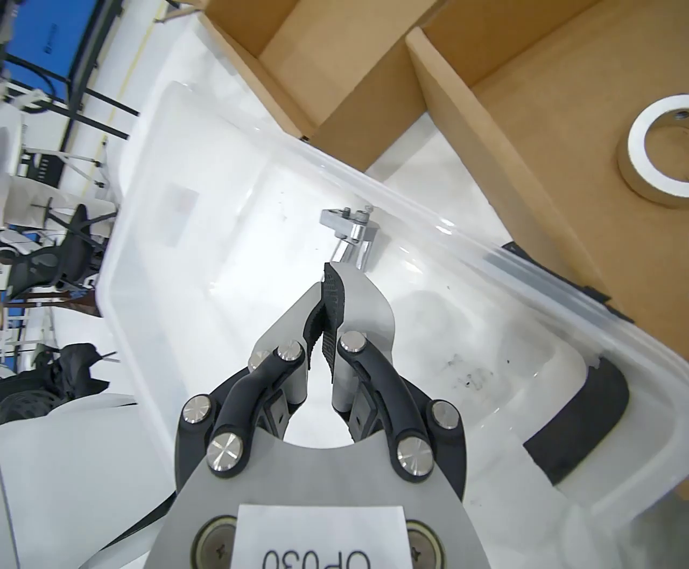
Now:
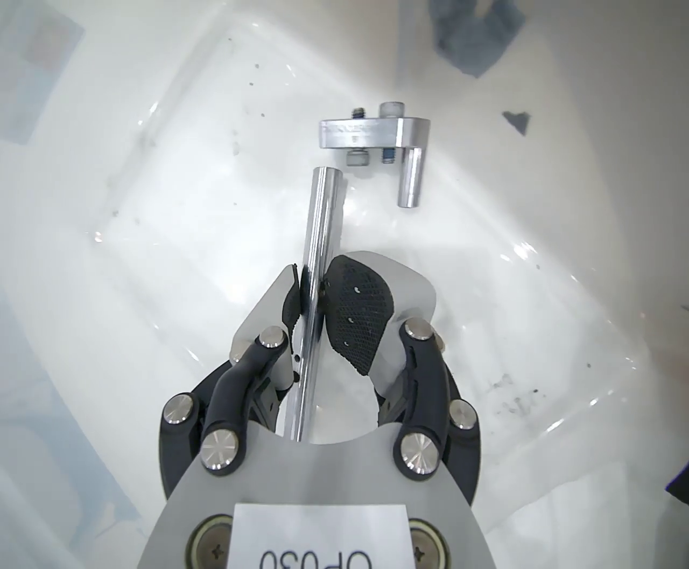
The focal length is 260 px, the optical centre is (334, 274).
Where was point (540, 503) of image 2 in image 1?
[511, 482]
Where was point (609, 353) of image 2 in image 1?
[539, 333]
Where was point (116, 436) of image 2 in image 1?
hidden
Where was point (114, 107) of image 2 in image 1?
[225, 205]
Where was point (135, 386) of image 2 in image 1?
[227, 372]
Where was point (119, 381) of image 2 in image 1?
[219, 369]
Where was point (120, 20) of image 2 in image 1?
[227, 157]
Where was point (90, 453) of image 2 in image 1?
hidden
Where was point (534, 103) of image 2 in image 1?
[444, 163]
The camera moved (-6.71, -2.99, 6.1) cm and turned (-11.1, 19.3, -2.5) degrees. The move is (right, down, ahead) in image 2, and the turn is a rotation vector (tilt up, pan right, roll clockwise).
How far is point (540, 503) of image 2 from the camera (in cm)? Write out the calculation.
Match in image 1: (511, 482)
Lens distortion: too large to triangulate
Estimated depth: about 12.4 cm
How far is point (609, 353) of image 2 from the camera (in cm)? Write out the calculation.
Match in image 1: (539, 333)
Lens distortion: too large to triangulate
Estimated depth: about 10.9 cm
